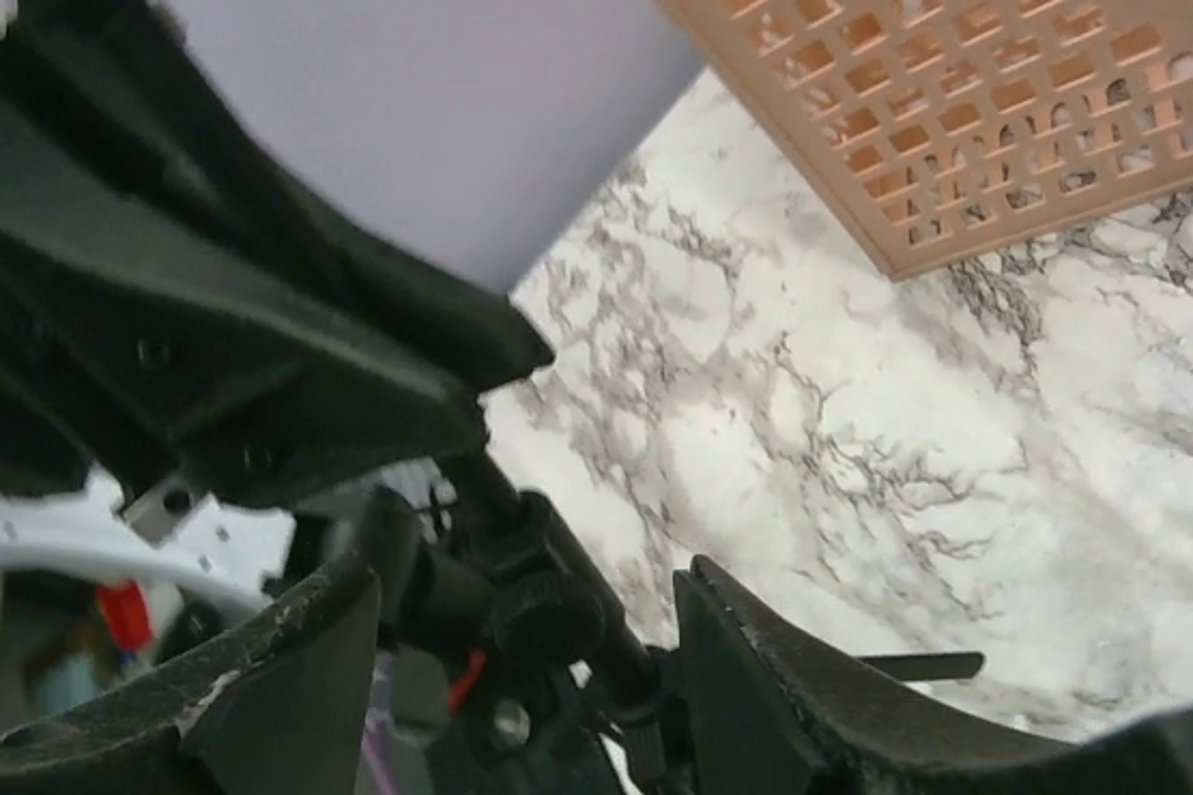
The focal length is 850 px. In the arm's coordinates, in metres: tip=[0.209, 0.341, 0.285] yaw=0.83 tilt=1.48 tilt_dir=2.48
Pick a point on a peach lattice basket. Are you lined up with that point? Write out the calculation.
Peach lattice basket: pixel (972, 97)
Going straight down, the gripper lands at: (580, 600)
Gap right in the image ≈ 0.087 m
Gap up in the image ≈ 0.238 m
Image right, in the arm's axes = (cos(yaw), sin(yaw)) = (cos(0.83), sin(0.83)) = (0.675, 0.738)
Image up, in the arm's axes = (-sin(yaw), cos(yaw)) = (-0.738, 0.675)
Move = gap right · image right + gap up · image up = 0.087 · (0.675, 0.738) + 0.238 · (-0.738, 0.675) = (-0.117, 0.225) m
New position = tip + move = (0.209, 0.341) + (-0.117, 0.225) = (0.092, 0.566) m
Distance to move = √((-0.117)² + 0.225²) = 0.254 m
Lined up (within 0.02 m)? 0.254 ≥ 0.02, so no
